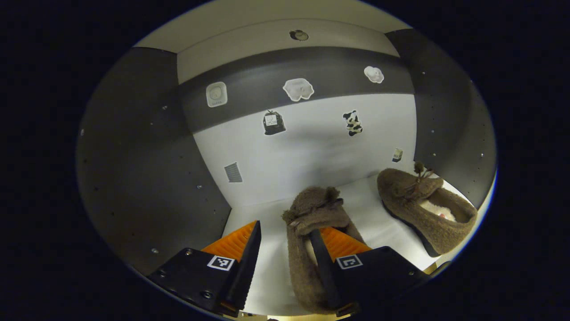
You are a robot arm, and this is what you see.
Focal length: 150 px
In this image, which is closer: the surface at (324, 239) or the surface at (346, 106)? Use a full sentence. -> Of the two, the surface at (324, 239) and the surface at (346, 106), the one nearest the camera is the surface at (324, 239).
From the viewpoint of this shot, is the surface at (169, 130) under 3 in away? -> Nope.
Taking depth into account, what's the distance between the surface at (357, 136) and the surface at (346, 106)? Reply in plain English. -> Straight-line distance, the surface at (357, 136) to the surface at (346, 106): 2.8 in.
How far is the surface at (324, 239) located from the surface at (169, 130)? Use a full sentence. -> From the surface at (324, 239) to the surface at (169, 130) it is 9.8 in.
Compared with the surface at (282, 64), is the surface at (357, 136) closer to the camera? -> Nope.
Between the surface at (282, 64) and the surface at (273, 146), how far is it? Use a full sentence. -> Measured point to point, the surface at (273, 146) and the surface at (282, 64) are 6.4 in apart.
